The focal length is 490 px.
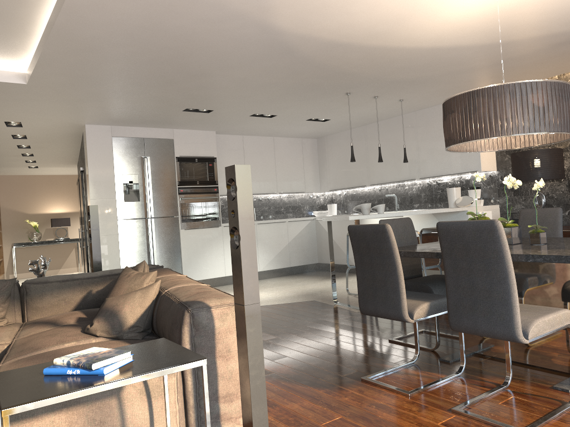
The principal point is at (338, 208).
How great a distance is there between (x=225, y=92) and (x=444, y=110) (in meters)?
3.16

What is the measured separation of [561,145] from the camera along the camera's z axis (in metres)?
6.04

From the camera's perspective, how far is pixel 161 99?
5.69 metres

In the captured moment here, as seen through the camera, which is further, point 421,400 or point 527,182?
point 527,182

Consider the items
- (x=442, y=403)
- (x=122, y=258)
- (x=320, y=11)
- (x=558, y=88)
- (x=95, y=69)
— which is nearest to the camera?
(x=442, y=403)

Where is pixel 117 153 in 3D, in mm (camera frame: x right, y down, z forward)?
(-3145, -782, 6967)

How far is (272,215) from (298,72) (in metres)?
4.51

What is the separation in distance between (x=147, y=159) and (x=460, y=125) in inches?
217

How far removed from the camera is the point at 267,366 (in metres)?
3.45

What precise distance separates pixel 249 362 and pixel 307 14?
8.46ft

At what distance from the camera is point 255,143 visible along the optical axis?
8615 mm

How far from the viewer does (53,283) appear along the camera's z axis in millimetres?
3826

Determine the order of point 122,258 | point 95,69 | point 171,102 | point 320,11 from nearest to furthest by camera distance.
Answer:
point 320,11
point 95,69
point 171,102
point 122,258

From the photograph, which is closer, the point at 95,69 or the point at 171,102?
the point at 95,69

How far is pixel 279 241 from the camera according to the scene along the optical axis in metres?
8.52

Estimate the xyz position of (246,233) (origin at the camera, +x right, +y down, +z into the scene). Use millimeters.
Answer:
(-381, 102, 2026)

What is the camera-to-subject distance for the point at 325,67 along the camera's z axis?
4885 millimetres

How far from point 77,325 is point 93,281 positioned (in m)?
0.95

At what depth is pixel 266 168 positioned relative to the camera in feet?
28.6

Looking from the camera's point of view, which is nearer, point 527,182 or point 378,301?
point 378,301

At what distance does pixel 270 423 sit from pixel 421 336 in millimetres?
1800

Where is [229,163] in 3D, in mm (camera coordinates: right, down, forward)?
(-1857, -760, 8283)

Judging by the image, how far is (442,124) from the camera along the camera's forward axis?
703cm
